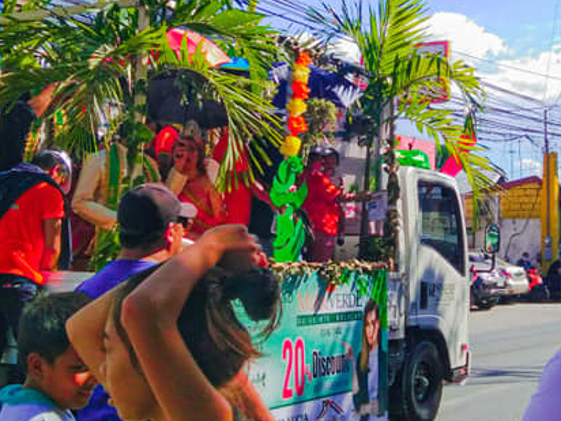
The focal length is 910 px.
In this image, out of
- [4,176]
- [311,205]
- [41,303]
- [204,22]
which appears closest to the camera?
[41,303]

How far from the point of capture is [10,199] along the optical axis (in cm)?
509

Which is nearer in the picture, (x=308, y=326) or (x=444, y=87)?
(x=308, y=326)

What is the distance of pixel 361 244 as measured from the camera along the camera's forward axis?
23.8ft

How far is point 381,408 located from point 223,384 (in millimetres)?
5197

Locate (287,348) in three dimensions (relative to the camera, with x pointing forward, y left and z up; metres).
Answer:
(5.92, -0.05, -0.88)

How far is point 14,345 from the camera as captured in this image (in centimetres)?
541

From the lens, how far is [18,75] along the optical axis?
606 cm

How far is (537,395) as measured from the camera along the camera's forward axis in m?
2.53

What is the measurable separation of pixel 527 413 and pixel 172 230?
57.3 inches

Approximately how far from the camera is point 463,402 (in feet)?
31.6

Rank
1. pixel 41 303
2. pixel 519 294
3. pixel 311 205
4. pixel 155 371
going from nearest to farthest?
pixel 155 371 < pixel 41 303 < pixel 311 205 < pixel 519 294

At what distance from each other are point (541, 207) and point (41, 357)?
113ft

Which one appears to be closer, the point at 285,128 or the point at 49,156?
the point at 49,156

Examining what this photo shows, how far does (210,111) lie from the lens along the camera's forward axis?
6.47 metres

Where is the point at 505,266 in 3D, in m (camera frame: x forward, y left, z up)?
(25.24, -6.35, -1.58)

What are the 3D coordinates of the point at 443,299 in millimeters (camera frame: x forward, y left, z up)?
(8166, -1476, -800)

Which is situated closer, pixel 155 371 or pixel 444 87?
pixel 155 371

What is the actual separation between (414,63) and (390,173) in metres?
0.97

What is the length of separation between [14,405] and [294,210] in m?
4.34

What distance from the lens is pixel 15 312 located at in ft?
17.1

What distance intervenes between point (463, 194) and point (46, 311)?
757 centimetres

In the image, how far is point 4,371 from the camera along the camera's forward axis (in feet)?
18.0
